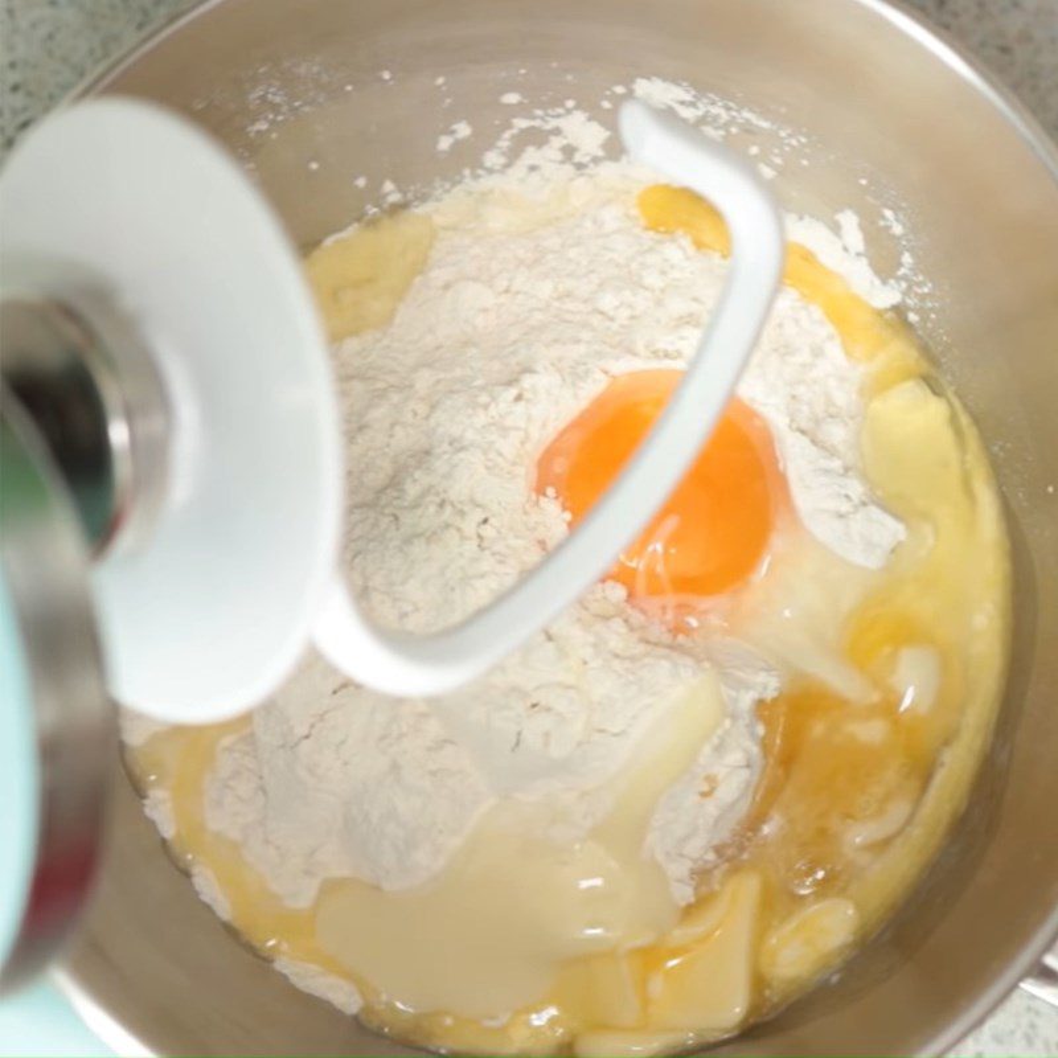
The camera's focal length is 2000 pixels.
Question: Edge to edge, how wide is the raw egg?
[1] 0.045 m [2] 0.006 m [3] 0.024 m [4] 0.012 m
Answer: [1] 0.045 m

Question: From this vantage point, how far off is the white plastic dough hook at pixel (640, 471)?
[1] 0.701 m [2] 1.087 m [3] 0.292 m [4] 0.452 m
Answer: [3] 0.292 m

Question: What's the distance to the raw egg from the camera position?
[1] 0.383 m [2] 0.219 m
Answer: [1] 0.383 m

